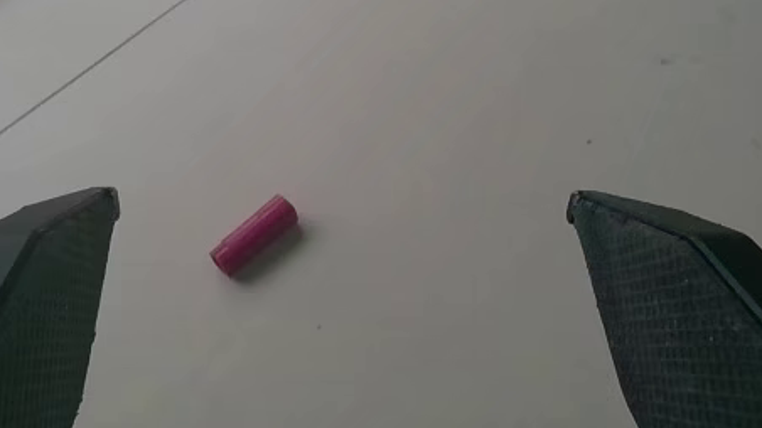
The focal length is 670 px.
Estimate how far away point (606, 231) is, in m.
0.09
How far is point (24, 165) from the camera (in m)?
0.28
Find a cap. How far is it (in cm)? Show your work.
Position in the image: (252, 235)
Edges: (217, 266), (290, 206)
Apparent span = sqrt((290 - 217)**2 + (266 - 206)**2) = 94 px
Real span ~ 3.2 cm
Depth = focal length * real span / apparent span = 670 * 3.2 / 94 = 22.8 cm
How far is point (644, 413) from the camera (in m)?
0.08
